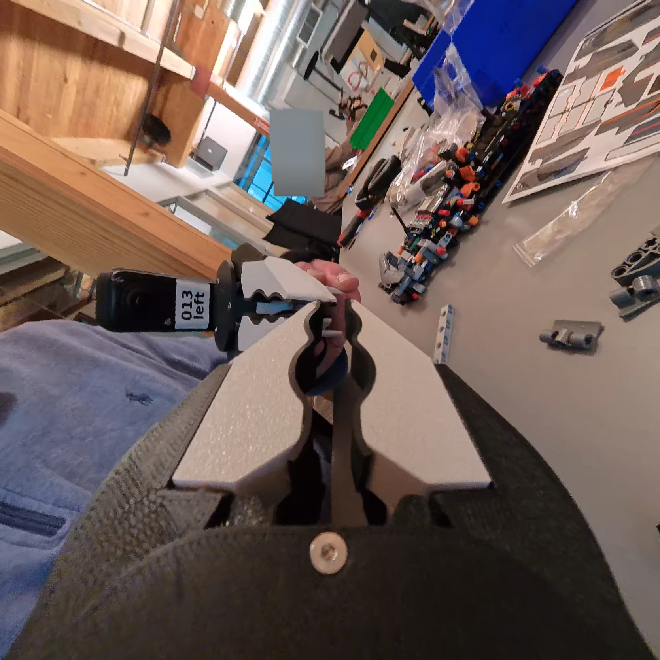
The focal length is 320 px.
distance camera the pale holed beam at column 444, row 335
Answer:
10 inches.
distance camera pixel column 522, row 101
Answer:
12 inches.
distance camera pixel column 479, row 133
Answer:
13 inches.
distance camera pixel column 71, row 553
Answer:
2 inches.
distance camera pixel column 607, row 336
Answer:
6 inches.
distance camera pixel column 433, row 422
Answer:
3 inches.
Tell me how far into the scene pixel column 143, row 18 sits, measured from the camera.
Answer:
142 inches.
